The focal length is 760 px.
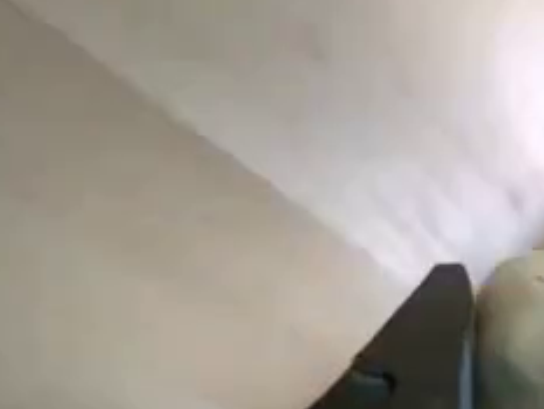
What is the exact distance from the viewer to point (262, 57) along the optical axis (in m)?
0.12

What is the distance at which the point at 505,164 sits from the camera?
0.482 ft

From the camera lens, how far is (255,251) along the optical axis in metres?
0.15

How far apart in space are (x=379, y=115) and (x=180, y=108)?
3.4 cm

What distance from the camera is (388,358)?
0.08 meters

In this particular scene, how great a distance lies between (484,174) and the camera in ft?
0.48

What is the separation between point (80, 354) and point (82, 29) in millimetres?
65

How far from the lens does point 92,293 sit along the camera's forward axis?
0.14 metres

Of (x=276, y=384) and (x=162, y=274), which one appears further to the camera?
(x=276, y=384)

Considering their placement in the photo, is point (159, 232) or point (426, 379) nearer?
point (426, 379)

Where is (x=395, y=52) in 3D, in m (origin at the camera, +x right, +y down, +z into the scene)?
(0.021, -0.026, 0.127)

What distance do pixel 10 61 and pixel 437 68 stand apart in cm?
6.6

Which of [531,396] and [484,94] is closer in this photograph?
[531,396]

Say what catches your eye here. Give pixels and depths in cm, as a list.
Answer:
- whitish garlic bulb [533,375]: 9.4 cm

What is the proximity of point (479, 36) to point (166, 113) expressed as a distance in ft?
0.18

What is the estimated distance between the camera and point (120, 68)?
12.0 centimetres

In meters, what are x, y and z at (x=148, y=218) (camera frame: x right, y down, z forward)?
(-0.020, 0.002, 0.138)

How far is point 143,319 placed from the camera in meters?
0.15
